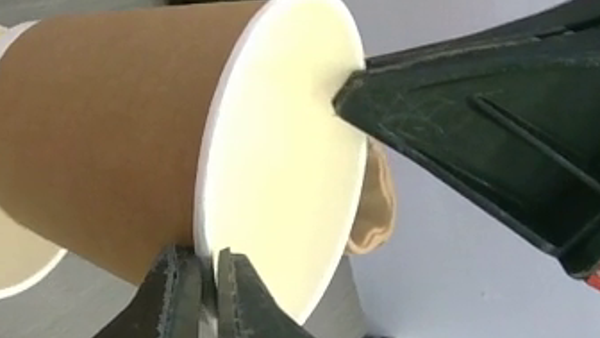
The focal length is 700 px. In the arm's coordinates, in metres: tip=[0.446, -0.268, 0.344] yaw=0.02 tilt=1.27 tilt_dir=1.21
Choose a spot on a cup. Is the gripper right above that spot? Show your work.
Cup: pixel (115, 142)
Going straight down, the gripper lands at: (112, 265)
Error right in the image ~ -0.014 m
Error up in the image ~ 0.024 m
Image right, in the arm's axes = (cos(yaw), sin(yaw)) = (cos(0.02), sin(0.02)) = (1.000, 0.020)
Image up, in the arm's axes = (-sin(yaw), cos(yaw)) = (-0.020, 1.000)
Move = error right * image right + error up * image up = -0.014 * (1.000, 0.020) + 0.024 * (-0.020, 1.000) = (-0.014, 0.024) m
Goal = tip + move = (0.446, -0.268) + (-0.014, 0.024) = (0.432, -0.244) m
Distance to move = sqrt((-0.014)**2 + 0.024**2) = 0.028 m
Lined up (within 0.02 m)? 0.028 >= 0.02, so no
